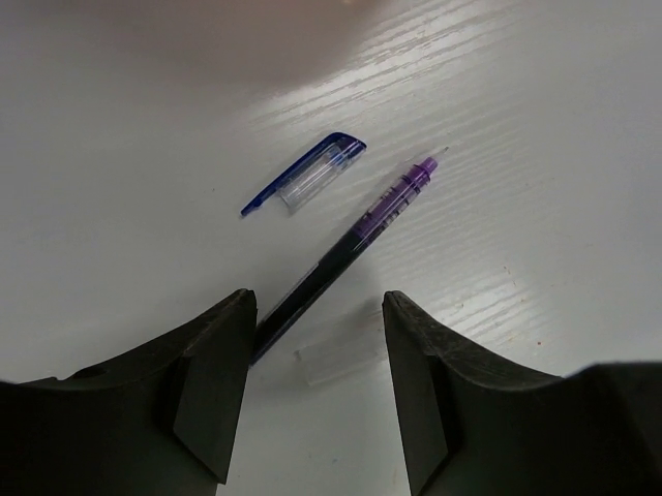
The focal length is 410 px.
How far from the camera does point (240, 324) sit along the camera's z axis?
0.128 metres

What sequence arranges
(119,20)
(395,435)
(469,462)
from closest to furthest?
(469,462), (119,20), (395,435)

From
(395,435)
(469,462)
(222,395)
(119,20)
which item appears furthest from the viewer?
(395,435)

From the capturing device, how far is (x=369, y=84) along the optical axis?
14.8 cm

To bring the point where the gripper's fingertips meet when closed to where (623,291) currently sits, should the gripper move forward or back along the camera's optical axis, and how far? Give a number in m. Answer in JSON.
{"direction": "forward", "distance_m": 0.020}

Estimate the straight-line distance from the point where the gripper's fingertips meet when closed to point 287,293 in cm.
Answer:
1.3

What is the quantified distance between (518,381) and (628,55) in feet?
0.522

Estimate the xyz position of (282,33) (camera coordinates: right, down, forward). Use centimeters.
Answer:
(-1.8, -7.8, 14.3)

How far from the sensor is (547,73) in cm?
15.5

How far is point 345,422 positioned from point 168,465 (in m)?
0.100

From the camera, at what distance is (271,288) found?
15.3cm

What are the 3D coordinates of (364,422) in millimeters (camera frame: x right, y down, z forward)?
(12, 69, 164)

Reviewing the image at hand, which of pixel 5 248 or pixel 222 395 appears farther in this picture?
pixel 5 248

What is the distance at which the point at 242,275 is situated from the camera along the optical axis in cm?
15.2

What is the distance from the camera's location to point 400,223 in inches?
6.13

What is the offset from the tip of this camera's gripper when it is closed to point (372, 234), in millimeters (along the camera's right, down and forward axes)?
(21, -24, 5)

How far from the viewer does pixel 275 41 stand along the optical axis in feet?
0.468

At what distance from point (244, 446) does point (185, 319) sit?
5.6 cm

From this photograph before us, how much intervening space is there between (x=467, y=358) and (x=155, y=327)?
116mm

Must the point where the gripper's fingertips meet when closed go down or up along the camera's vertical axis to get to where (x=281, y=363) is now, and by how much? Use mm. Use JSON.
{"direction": "down", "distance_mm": 26}

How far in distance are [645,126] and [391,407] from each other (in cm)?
15.4

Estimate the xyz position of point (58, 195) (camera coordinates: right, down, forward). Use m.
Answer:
(-0.097, -0.020, 0.141)

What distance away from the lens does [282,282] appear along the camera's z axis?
0.503 ft

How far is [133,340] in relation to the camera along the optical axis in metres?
0.150

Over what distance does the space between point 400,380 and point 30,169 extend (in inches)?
5.62

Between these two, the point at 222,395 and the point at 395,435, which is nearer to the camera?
the point at 222,395
